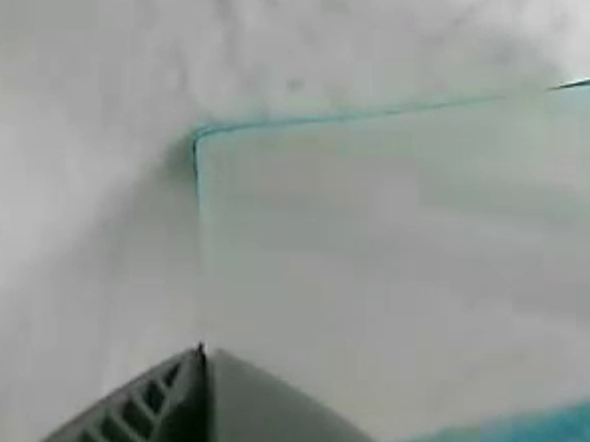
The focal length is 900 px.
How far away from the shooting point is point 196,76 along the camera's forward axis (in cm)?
26.4

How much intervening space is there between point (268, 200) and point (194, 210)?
6.1 centimetres

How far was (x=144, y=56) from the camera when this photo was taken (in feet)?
0.86

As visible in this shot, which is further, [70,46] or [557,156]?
[70,46]

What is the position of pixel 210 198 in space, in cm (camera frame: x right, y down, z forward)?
(-2.4, -0.6, 25.1)

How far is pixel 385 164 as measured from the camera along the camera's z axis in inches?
7.99

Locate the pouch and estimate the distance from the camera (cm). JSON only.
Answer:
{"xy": [517, 251], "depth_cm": 19.6}

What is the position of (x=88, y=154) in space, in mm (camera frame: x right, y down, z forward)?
(-61, -20, 265)

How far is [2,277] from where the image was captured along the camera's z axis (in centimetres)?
26.6

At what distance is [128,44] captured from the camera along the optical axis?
0.863 feet

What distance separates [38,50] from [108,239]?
0.06 meters

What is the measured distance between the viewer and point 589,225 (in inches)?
7.71

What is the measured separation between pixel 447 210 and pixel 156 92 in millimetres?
107

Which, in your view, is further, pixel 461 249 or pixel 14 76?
pixel 14 76

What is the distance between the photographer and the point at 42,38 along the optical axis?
0.26 meters

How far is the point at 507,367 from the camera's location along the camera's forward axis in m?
0.19
